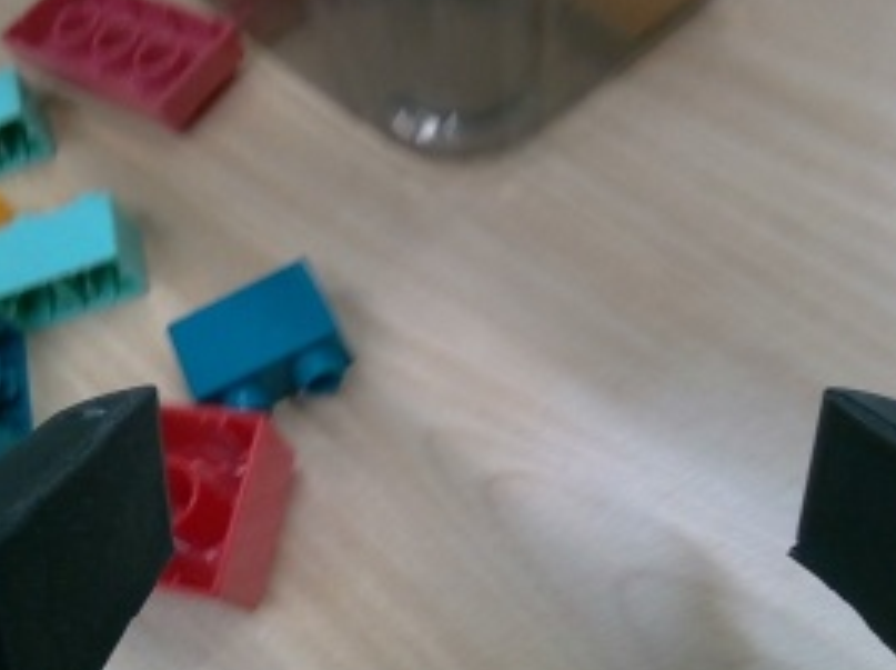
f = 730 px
Test: the blue brick near x=261, y=351 width greater than 0.7 inches? -> Yes
